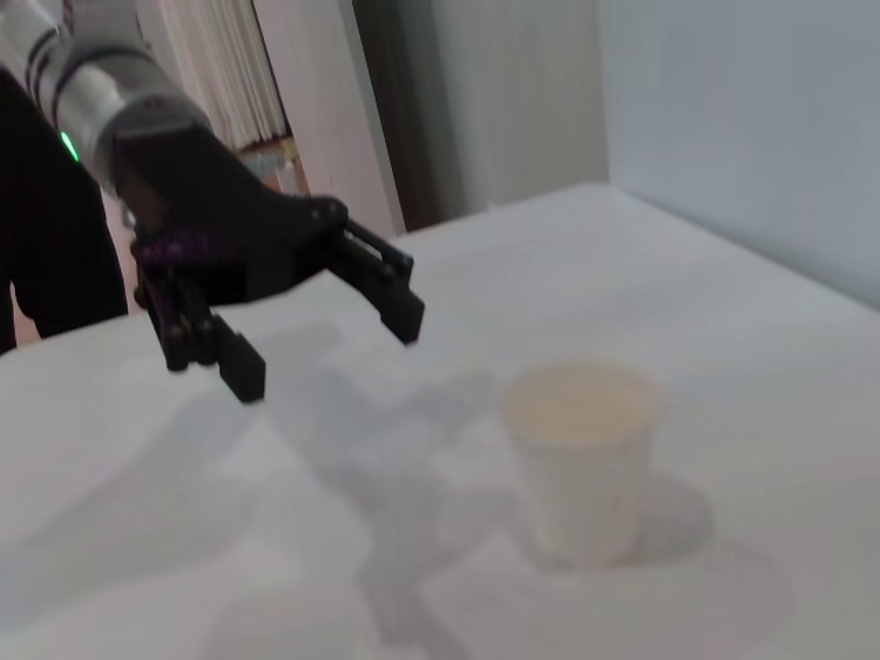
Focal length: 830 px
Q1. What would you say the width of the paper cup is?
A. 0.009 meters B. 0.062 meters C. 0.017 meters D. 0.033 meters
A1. B.

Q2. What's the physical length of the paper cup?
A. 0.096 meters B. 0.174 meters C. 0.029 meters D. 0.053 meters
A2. A.

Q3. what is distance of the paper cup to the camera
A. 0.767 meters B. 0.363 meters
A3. B.

